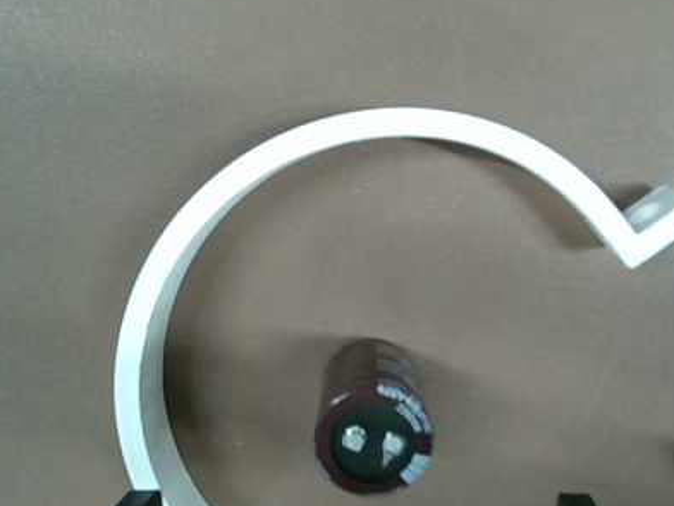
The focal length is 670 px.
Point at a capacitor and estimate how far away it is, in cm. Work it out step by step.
Location: (377, 419)
Opposite edges: (319, 409), (431, 425)
Size in the image = √((431 − 319)² + (425 − 409)²) = 113 px
Actual size ≈ 2.7 cm
Distance = focal length × actual size ÷ size in the image = 670 × 2.7 ÷ 113 = 16.0 cm
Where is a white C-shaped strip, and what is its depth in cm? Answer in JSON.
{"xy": [171, 253], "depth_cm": 17.3}
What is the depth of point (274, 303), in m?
0.20
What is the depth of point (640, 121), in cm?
19.7
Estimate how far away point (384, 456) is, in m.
0.16
